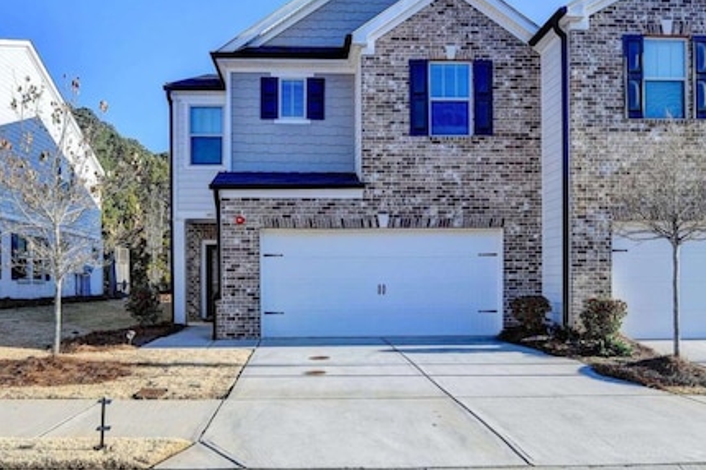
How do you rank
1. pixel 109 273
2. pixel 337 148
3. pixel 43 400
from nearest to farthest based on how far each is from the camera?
pixel 43 400 < pixel 337 148 < pixel 109 273

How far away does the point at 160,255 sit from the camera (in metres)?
31.6

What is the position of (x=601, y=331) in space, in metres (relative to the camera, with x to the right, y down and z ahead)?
(4.37, 1.69, 11.76)

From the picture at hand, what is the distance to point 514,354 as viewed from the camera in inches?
467

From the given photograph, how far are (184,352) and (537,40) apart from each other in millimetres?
9590

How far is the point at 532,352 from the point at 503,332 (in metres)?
1.83

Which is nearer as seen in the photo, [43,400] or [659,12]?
[43,400]

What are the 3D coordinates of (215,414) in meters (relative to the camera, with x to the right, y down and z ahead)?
(-1.51, 1.97, 7.16)

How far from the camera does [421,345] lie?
41.3ft

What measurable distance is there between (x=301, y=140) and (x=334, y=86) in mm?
1481

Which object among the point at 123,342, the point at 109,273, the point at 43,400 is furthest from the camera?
the point at 109,273

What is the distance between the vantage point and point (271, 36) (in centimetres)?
1568

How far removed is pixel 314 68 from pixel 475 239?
5.35m

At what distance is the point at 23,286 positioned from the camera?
22991mm

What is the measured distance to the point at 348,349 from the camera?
12113 millimetres

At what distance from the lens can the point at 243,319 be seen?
13665 mm

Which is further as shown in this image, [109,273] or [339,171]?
[109,273]

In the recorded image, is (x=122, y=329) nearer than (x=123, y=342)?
No

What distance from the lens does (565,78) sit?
13083mm

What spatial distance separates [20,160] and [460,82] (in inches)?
349

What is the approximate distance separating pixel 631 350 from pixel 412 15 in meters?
7.96

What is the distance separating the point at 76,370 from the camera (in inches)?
364

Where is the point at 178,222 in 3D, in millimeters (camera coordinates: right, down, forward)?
(-4579, -325, 16957)
